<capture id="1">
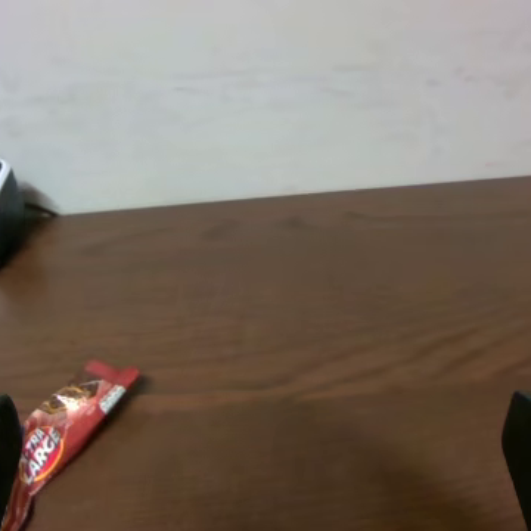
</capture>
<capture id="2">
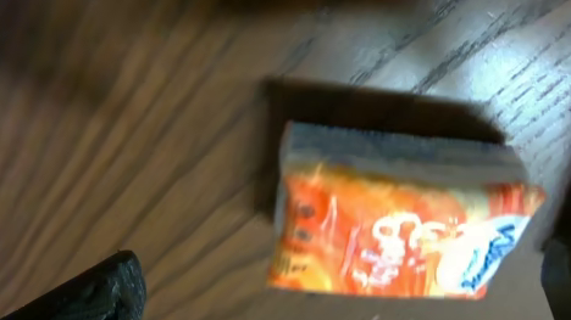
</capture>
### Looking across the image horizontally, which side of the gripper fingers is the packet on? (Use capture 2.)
right

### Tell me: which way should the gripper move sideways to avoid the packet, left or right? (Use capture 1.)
right

